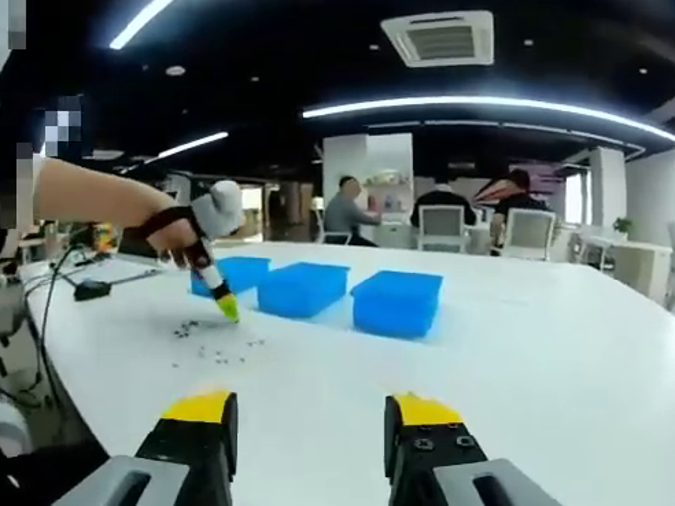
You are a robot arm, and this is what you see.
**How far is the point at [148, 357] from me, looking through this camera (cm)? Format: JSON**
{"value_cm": 28.1}

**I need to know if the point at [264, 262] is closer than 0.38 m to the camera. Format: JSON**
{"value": false}

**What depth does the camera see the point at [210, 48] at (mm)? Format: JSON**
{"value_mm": 2166}

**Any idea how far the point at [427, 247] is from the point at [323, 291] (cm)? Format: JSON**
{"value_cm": 245.1}

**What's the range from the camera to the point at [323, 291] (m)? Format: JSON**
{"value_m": 0.477}

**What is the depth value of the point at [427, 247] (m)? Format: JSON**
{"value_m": 2.751}

